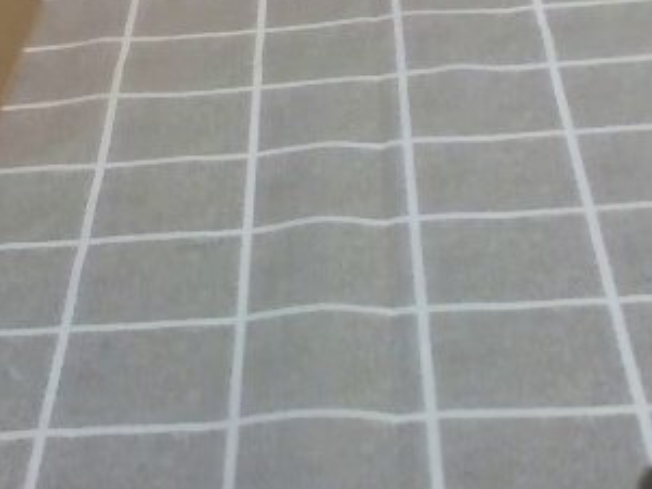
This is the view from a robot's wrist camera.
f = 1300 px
Prompt: how far away is the spot at column 232, row 100 from the camera in this shot
Measure in m. A rough figure will do.
Response: 0.43 m.

Prompt: How far away from the viewer does the spot at column 546, row 472 sit, in m? A rough figure will do.
Response: 0.30 m.

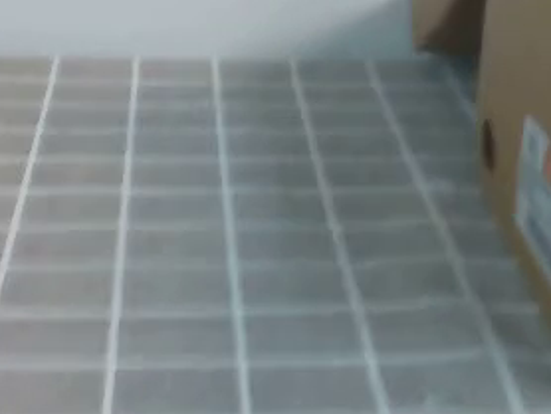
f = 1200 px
Prompt: how far away is the spot at column 314, row 405 from the camera in this shot
Measure in m. A rough figure will do.
Response: 0.42 m.

Prompt: How far away from the viewer does the spot at column 550, row 266 sit, in m? A rough figure will do.
Response: 0.47 m.

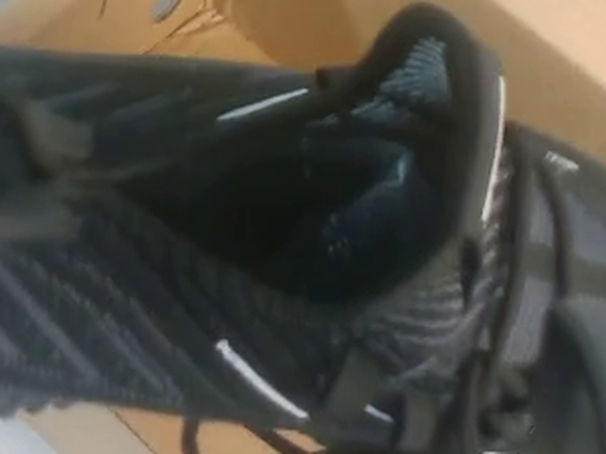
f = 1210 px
Prompt: how far away is the spot at column 63, row 73 from the camera in this shot
Measure in m. A rough figure will do.
Response: 0.24 m.

Prompt: How far away from the viewer does the spot at column 586, row 287 sit, in m? A rough figure will do.
Response: 0.25 m.

